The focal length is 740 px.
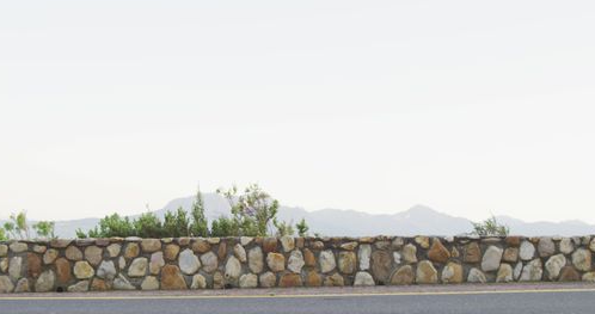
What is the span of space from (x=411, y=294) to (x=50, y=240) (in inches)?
247

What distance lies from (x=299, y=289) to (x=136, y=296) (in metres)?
2.63

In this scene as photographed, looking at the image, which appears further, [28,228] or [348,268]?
[28,228]

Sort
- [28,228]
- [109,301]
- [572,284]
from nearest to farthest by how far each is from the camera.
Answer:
1. [109,301]
2. [572,284]
3. [28,228]

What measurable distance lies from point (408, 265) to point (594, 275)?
333 centimetres

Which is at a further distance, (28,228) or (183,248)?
(28,228)

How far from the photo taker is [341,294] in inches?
427

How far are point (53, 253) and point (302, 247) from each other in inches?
168

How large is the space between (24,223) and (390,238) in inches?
521

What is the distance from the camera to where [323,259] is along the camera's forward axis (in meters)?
12.6

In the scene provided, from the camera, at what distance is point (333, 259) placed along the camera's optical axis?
1257 cm

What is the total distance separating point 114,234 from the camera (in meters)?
18.2

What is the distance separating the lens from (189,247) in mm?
12582

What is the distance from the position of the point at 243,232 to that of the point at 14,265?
7.49 m

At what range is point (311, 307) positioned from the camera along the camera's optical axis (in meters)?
8.79

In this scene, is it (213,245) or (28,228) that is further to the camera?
(28,228)

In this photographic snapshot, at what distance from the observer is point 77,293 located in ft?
39.7

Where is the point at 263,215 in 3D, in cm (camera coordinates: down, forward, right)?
(175, 2206, -102)

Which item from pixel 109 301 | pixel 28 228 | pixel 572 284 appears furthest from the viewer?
pixel 28 228

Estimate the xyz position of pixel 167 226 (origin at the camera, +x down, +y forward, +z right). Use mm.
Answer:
(1744, 18552, -3259)

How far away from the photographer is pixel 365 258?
12.6 meters

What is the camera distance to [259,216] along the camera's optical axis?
21996mm

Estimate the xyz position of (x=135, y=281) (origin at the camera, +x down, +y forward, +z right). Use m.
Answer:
(2.10, 12.45, -2.74)
